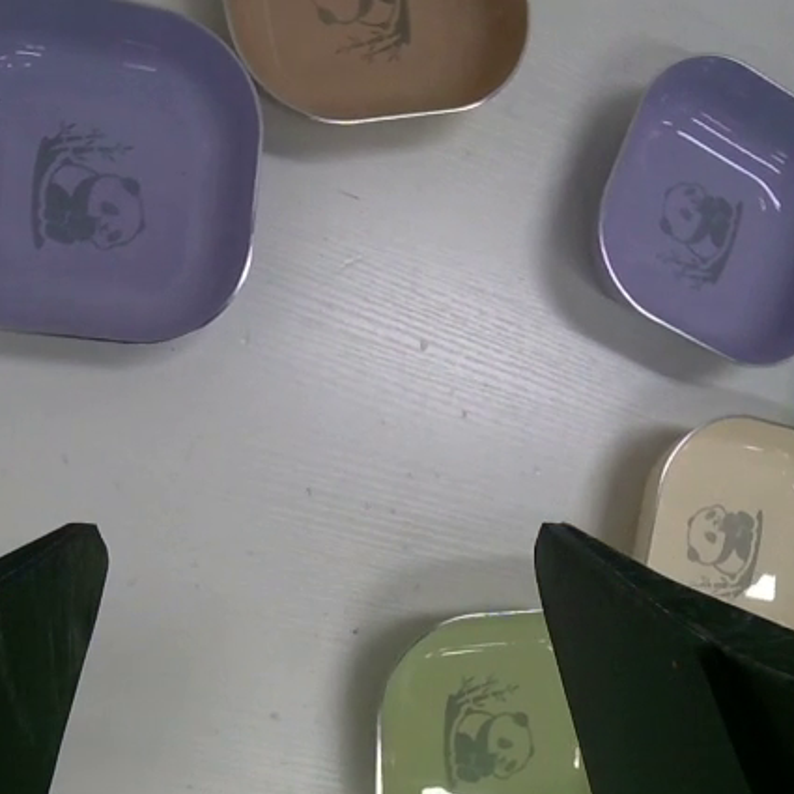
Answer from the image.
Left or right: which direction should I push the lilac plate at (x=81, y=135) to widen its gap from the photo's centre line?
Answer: left
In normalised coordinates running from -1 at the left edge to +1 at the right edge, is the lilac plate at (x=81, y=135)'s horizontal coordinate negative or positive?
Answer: negative
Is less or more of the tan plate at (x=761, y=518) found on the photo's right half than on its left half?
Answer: more
